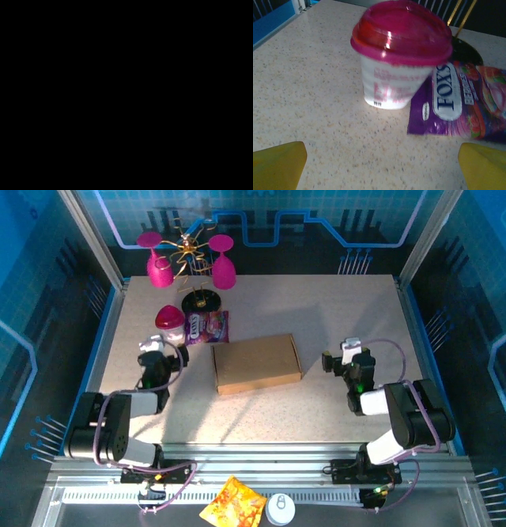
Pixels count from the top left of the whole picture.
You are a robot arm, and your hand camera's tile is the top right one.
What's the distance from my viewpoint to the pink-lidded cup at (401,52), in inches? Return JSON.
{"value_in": 4.9}
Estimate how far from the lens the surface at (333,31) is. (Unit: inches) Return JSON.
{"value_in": 12.8}
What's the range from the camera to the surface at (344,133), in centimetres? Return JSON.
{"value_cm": 18.3}
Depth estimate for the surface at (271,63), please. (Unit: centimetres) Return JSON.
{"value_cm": 24.2}
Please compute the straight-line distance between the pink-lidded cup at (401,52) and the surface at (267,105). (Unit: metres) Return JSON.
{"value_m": 0.181}
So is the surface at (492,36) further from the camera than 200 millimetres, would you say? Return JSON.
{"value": true}
